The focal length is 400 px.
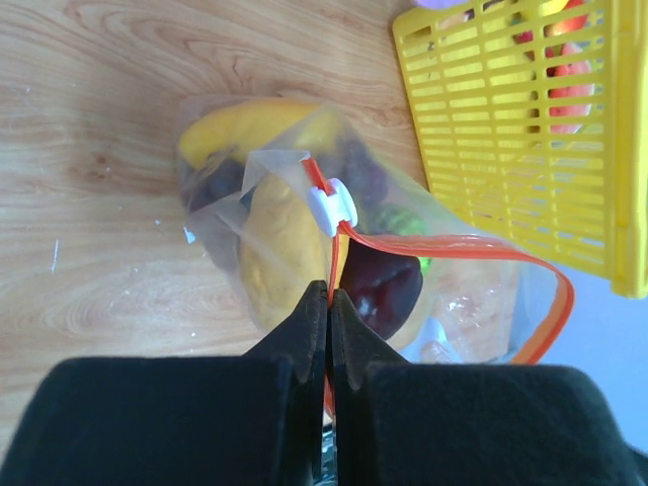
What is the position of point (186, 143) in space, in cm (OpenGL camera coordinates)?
(-10.4, 7.5, -28.4)

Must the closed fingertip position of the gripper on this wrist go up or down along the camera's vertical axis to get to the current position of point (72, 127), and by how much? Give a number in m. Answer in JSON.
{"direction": "up", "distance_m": 0.098}

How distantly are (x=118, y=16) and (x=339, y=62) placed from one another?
0.199 metres

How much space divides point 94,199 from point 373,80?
29.5 cm

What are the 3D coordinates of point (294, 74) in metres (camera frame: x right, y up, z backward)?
(-0.033, 0.158, -0.361)

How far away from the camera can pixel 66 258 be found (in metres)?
0.271

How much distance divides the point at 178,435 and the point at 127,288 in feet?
1.003

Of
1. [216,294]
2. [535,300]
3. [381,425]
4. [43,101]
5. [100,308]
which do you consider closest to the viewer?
[381,425]

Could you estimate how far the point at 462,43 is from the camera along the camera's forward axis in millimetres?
359

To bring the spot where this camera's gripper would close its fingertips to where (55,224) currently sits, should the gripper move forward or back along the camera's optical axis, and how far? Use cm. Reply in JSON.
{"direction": "forward", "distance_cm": 11.5}

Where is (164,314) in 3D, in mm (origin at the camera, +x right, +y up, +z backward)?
(-136, -55, -322)

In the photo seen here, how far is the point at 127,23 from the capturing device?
0.888 ft

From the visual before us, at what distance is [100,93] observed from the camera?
0.268 meters

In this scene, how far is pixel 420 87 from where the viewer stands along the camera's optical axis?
425 millimetres

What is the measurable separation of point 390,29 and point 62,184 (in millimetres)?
352

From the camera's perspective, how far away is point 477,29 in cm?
34.5

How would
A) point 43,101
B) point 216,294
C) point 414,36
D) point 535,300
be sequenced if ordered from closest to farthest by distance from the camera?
point 43,101, point 216,294, point 414,36, point 535,300

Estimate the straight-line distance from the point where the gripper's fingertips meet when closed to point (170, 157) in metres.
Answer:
0.216

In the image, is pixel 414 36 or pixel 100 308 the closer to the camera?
pixel 100 308

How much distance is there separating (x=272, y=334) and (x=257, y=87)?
0.295 metres

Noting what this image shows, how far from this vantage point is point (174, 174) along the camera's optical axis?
0.309m

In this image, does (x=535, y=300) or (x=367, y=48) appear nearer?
(x=367, y=48)

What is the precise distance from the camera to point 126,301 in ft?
0.988

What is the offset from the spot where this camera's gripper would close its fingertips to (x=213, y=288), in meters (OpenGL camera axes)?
(-0.102, -0.018, -0.196)

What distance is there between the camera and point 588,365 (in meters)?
0.717

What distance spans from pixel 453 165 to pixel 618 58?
7.64 inches

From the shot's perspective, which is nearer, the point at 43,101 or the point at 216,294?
the point at 43,101
